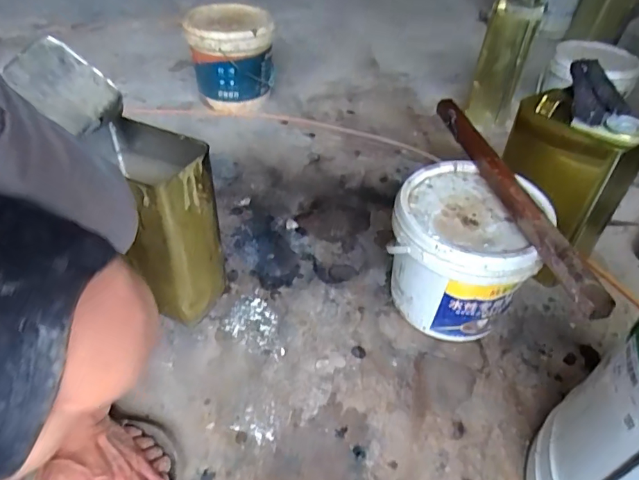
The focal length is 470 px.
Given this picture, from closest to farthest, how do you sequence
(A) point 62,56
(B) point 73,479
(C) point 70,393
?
(C) point 70,393 → (B) point 73,479 → (A) point 62,56

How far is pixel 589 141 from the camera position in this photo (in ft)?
2.100

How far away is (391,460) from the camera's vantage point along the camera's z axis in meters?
0.565

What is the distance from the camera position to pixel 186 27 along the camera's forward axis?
1.032 metres

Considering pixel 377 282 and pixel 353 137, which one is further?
pixel 353 137

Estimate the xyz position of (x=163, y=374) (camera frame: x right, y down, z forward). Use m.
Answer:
(-0.211, 0.182, 0.632)

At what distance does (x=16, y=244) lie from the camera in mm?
212

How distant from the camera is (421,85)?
4.231ft

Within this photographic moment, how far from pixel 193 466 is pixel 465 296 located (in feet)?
1.284

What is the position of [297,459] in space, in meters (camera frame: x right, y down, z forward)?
(-0.027, 0.264, 0.565)

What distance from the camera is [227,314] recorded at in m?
0.712

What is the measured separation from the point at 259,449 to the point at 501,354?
357mm

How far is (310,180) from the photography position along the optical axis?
956 mm

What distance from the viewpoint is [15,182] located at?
240 mm

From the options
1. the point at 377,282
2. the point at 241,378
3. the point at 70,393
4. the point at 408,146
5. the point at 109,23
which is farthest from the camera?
the point at 109,23

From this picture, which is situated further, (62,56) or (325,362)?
(325,362)

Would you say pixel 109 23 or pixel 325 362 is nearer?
pixel 325 362

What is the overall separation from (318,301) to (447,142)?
0.531m

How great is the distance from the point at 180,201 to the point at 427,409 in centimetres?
41.0

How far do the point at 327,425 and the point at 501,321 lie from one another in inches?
11.95

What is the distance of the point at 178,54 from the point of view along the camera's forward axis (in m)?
1.345

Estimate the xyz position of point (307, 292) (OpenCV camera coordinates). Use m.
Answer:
(-0.019, 0.083, 0.743)

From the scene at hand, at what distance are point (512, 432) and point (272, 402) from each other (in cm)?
30.5
